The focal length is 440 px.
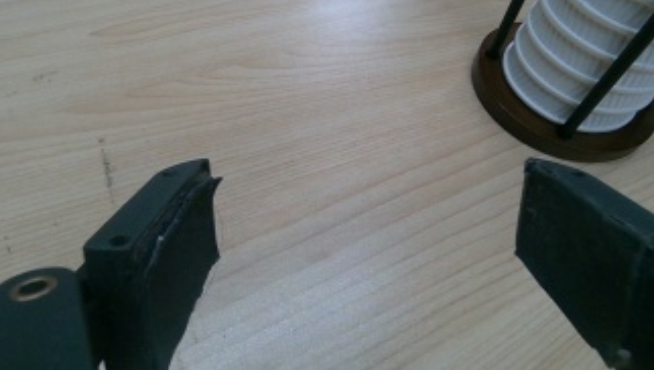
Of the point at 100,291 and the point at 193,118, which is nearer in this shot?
the point at 100,291

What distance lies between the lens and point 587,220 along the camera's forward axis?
7.9 centimetres

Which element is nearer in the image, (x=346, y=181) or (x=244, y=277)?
(x=244, y=277)

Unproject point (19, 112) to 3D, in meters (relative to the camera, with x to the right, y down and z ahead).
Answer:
(-0.154, -0.036, 0.216)

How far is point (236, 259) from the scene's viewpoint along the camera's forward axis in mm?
189

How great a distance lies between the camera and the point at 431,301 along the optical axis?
189 millimetres

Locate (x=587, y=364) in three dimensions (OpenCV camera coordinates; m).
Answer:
(0.105, 0.072, 0.182)

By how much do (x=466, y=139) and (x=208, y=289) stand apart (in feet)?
0.502

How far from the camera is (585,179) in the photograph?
0.283 feet

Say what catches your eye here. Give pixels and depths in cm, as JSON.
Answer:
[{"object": "cups", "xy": [604, 39], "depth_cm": 19.4}]

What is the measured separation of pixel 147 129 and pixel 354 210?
0.365 ft

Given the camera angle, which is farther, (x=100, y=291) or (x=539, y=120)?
(x=539, y=120)

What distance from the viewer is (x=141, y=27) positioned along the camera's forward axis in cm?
25.8

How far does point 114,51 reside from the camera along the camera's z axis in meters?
0.245

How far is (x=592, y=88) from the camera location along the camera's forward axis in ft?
0.685

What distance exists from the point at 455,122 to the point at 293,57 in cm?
10.1

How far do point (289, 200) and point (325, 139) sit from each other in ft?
0.136

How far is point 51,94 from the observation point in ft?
0.735
